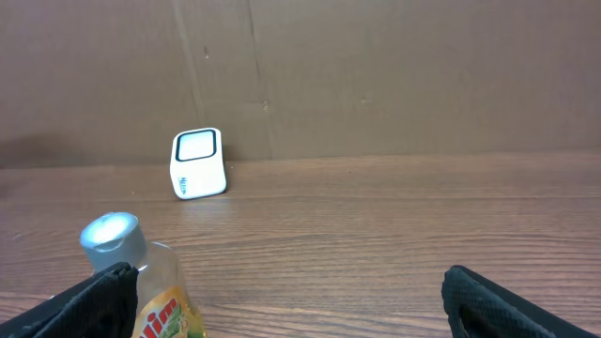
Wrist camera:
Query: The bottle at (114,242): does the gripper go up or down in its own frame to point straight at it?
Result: In the gripper frame, the vertical direction toward the bottle at (114,242) is down.
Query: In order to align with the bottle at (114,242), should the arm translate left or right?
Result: To grasp the bottle at (114,242), the jaws have to slide left.
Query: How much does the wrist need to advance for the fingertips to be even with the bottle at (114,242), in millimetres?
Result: Along the gripper's pointing direction, the bottle at (114,242) lies ahead of the fingertips by 66 mm.
